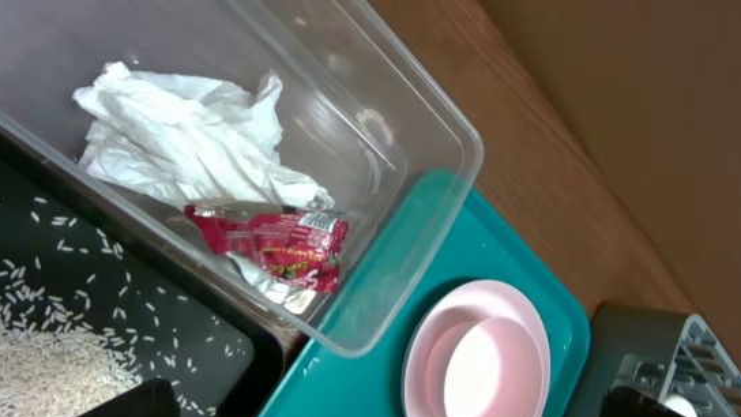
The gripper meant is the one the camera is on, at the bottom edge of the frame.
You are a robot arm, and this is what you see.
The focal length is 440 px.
Seen from the wrist camera, the round pink plate at [481, 300] is offset from the fingertips by 0.088 meters right.
The gripper's remaining advance to be level with the round pink plate at [481, 300] is 0.297 meters.
Projected onto the approach axis, the distance from the fingertips to the small pink bowl at [485, 397] comes to 0.262 meters.
